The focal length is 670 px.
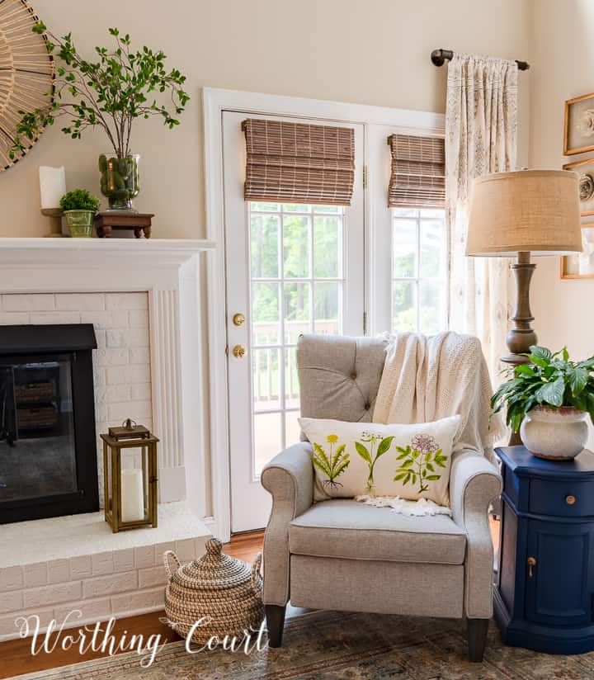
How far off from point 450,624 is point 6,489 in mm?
1779

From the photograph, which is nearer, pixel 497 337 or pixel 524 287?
pixel 524 287

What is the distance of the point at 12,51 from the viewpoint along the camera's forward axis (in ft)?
8.69

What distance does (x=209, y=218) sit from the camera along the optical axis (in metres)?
3.07

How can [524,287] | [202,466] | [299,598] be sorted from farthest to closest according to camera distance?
[202,466], [524,287], [299,598]

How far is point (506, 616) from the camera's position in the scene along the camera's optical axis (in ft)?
7.47

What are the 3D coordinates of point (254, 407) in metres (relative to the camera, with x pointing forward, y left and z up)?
(3.31, 0.21, -0.33)

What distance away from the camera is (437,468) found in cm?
236

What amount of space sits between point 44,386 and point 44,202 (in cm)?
73

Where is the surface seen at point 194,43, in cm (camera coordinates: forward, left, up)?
(297, 45, 131)

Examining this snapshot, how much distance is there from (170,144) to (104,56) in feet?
1.44

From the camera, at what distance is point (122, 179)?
2.70 meters

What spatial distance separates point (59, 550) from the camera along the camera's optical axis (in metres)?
2.42

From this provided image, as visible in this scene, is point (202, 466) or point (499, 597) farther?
point (202, 466)

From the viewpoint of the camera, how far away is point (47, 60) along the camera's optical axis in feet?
8.86

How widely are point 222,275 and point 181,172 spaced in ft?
1.64

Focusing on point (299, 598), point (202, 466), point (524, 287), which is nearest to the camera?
point (299, 598)

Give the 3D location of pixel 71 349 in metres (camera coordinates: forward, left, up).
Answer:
(2.69, 0.90, -0.04)

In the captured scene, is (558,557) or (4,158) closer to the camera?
(558,557)

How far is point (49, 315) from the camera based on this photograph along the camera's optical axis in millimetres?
2721

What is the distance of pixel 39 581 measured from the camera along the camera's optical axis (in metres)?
2.35

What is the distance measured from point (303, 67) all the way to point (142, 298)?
136cm

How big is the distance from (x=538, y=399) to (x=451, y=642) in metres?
0.87
